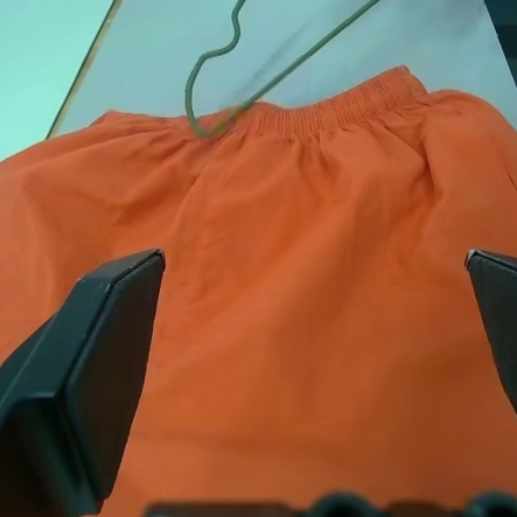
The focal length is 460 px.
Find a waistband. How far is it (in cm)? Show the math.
Location: (393, 89)
Opposite edges: (243, 129), (421, 84)
Size in the image = sqrt((421 - 243)^2 + (129 - 84)^2) = 184 px
Actual size: about 12.7 cm
Distance from the camera = focal length * actual size / size in the image = 460 * 12.7 / 184 = 31.8 cm
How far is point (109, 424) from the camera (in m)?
0.07
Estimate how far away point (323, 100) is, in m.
0.33
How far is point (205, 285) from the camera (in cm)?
27.2
